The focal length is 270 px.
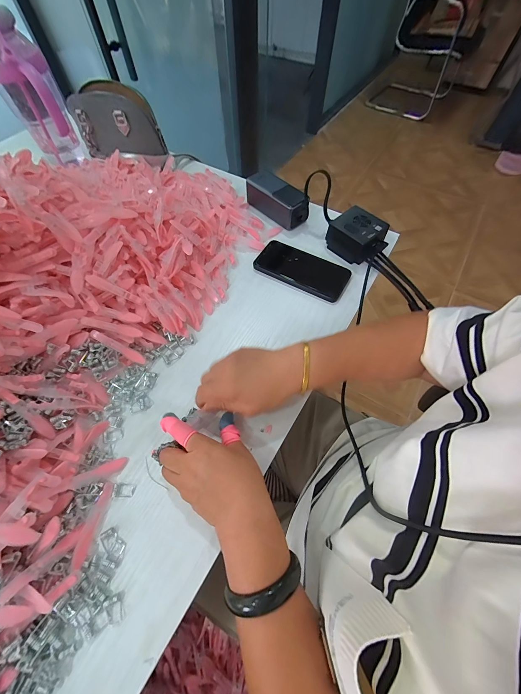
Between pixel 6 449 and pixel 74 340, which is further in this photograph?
pixel 74 340

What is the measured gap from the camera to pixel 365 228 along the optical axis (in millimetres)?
463

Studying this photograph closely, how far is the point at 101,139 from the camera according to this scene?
570 millimetres

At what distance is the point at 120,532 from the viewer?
0.953 ft

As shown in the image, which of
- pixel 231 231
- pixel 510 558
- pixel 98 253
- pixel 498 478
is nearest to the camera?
pixel 510 558

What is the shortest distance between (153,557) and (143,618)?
0.05 m

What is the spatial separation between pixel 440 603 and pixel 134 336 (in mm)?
403

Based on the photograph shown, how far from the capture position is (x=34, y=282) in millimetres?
344

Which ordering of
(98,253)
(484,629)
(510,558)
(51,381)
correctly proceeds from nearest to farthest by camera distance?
1. (484,629)
2. (510,558)
3. (51,381)
4. (98,253)

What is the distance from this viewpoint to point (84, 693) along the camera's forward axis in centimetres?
23.5

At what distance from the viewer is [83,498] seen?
29.7 centimetres

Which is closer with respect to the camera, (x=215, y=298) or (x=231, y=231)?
(x=215, y=298)

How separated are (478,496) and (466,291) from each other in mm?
1838

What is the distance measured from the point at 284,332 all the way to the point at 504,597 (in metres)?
0.33

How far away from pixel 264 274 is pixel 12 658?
1.690 feet

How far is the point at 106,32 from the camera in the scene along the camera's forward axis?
1350 mm

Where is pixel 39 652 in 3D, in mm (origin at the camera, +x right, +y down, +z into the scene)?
(-197, 273, 236)

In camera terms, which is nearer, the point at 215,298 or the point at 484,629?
the point at 484,629

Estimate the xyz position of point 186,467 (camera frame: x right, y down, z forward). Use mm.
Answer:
(-75, 122, 270)

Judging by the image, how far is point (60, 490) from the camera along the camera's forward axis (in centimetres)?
28.5

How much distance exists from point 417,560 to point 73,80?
2.92 metres

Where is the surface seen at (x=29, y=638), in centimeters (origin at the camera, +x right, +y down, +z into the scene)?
(-20.7, 26.1, 23.6)

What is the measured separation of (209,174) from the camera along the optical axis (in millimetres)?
587
